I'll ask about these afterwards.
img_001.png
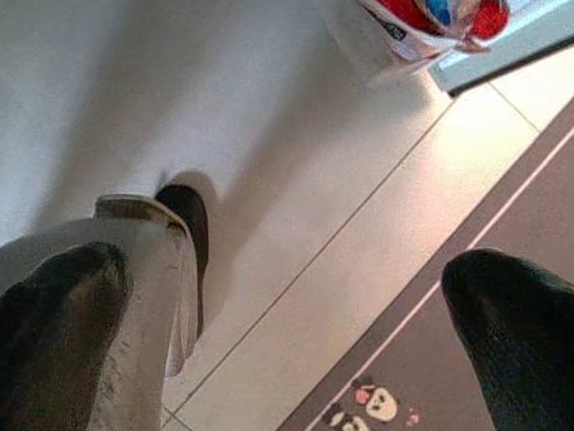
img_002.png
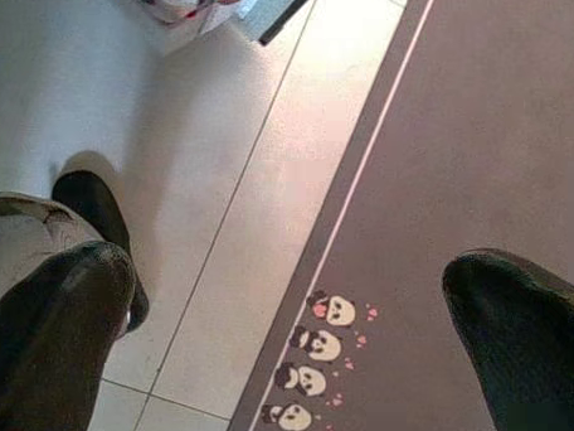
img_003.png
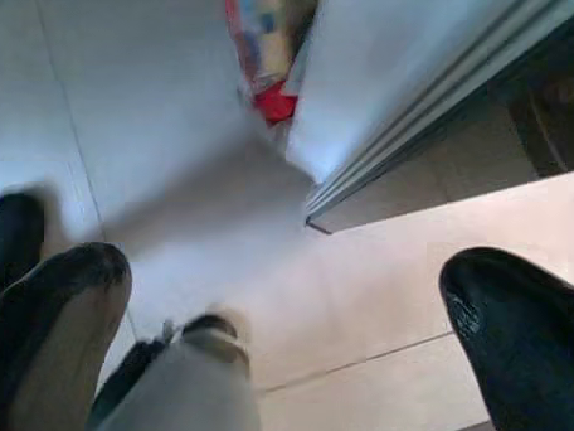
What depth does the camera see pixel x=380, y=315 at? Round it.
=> The camera is 66 cm from pixel x=380, y=315.
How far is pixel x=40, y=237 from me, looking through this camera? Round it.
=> It's roughly 62 cm from the lens.
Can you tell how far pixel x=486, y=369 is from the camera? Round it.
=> The camera is 9 cm from pixel x=486, y=369.
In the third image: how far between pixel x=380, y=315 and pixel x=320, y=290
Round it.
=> Estimated: 8 cm.
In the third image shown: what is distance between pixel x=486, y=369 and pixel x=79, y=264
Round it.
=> The distance is about 7 cm.
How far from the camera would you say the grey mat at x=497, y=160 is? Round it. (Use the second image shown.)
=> Close to 69 cm.
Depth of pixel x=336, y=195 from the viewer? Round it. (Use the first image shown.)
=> It's 63 cm away.
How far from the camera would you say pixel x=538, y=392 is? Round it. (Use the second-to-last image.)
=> Around 8 cm.
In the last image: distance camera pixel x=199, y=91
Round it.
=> Somewhere near 64 cm.
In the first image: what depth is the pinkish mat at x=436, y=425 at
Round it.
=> The pinkish mat at x=436, y=425 sits about 66 cm away.
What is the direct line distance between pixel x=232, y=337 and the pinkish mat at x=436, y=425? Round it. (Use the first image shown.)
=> 28 cm or so.
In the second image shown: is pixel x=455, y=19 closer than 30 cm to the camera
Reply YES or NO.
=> NO.
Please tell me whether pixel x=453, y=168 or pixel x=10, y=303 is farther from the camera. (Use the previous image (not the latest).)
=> Pixel x=453, y=168 is the farther one.
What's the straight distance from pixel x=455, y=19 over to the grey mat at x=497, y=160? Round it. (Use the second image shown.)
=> Straight line: 19 cm.
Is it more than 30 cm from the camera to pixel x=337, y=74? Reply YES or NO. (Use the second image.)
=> YES.
